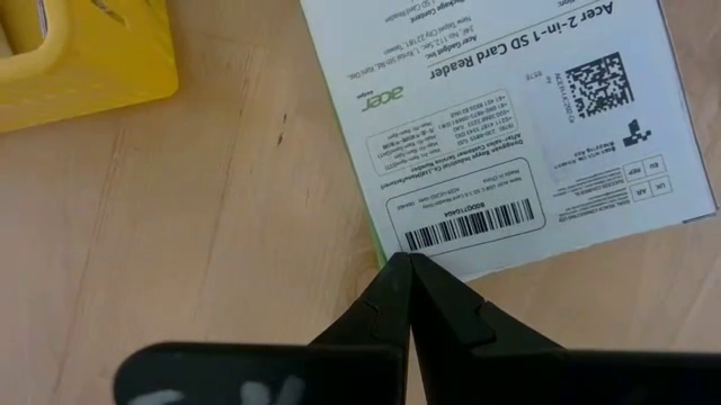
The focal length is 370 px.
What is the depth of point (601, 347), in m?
0.115
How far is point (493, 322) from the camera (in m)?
0.064
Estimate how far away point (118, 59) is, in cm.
9.1
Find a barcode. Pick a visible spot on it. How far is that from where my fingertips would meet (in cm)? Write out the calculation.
Where the fingertips would meet: pixel (397, 270), depth ≈ 11.0 cm
Barcode: pixel (512, 214), depth ≈ 10.3 cm
Forward = object depth − fingertip depth = 10.3 − 11.0 = -0.7 cm
Right of the fingertips ≈ 3.2 cm
Down from the fingertips ≈ -1.7 cm
Total distance = √(forward² + right² + down²) = √((-0.7)² + 3.2² + (-1.7)²) = 3.7 cm
